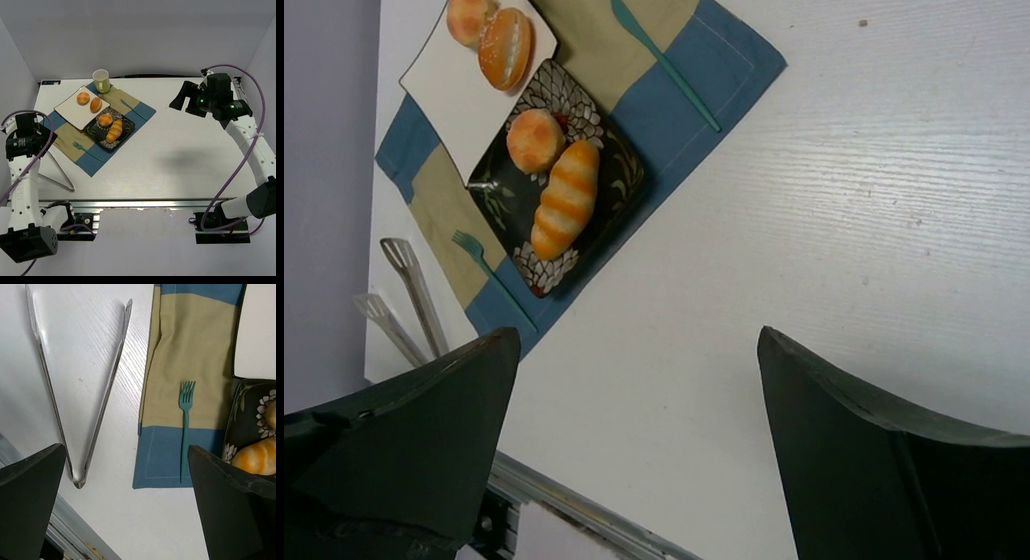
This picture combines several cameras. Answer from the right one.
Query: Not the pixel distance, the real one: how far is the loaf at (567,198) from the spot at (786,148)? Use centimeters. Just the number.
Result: 21
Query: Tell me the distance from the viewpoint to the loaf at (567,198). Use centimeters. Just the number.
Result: 45
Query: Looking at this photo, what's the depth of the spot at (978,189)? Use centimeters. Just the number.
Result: 31
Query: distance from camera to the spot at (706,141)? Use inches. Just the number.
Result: 16
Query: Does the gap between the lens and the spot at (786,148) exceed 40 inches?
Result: no
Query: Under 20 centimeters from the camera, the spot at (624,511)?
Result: no
